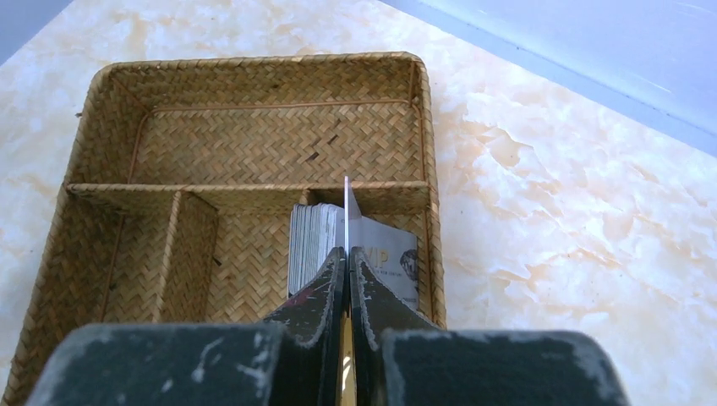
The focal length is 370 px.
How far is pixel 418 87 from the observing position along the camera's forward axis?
0.936 ft

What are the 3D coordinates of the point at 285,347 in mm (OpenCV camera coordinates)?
(-7, 14, 37)

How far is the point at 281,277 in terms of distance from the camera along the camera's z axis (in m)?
0.275

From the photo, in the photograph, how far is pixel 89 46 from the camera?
14.47 inches

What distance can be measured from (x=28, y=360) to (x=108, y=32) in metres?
0.317

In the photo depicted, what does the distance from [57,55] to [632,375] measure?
0.569 m

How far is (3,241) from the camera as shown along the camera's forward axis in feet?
0.996

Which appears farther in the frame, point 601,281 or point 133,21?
point 133,21

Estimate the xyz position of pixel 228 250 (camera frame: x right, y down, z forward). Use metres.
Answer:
(-0.102, 0.035, 0.285)

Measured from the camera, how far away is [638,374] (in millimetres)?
240

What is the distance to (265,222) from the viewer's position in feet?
0.948

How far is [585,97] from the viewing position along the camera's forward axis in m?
0.307

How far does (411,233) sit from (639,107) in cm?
22.1

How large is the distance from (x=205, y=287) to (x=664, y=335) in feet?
1.063

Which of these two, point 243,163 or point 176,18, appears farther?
point 176,18

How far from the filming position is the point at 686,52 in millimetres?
268

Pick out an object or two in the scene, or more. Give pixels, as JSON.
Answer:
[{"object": "thin credit card", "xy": [347, 207]}]

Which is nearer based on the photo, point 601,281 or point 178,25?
point 601,281
